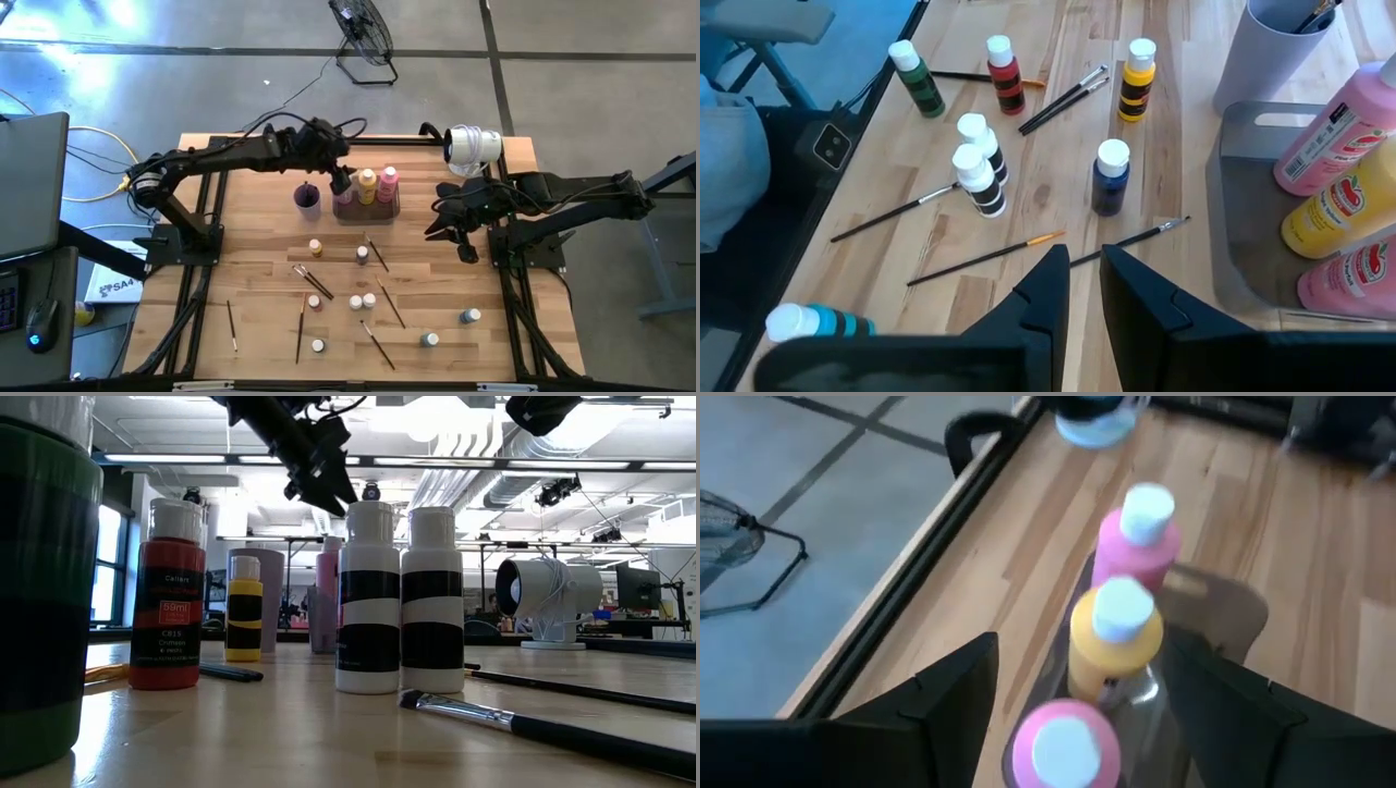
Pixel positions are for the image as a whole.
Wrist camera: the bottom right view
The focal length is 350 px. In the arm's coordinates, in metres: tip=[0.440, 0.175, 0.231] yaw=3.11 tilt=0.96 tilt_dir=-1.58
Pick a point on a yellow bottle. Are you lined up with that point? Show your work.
Yellow bottle: at (1114, 638)
Where the gripper would land if lowered vertically: (1076, 721)
Offset right in the image ≈ 0.020 m
Offset up in the image ≈ 0.037 m
Image right, in the arm's axes = (cos(yaw), sin(yaw)) = (cos(3.11), sin(3.11)) = (-1.000, 0.032)
Image up, in the arm's axes = (-sin(yaw), cos(yaw)) = (-0.032, -1.000)
Move = offset right * image right + offset up * image up = 0.020 * (-1.000, 0.032) + 0.037 * (-0.032, -1.000) = (-0.021, -0.036) m
Goal = tip + move = (0.440, 0.175) + (-0.021, -0.036) = (0.419, 0.139) m
Distance to move = sqrt((-0.021)^2 + (-0.036)^2) = 0.042 m
Lined up (within 0.02 m)? 0.042 >= 0.02, so no
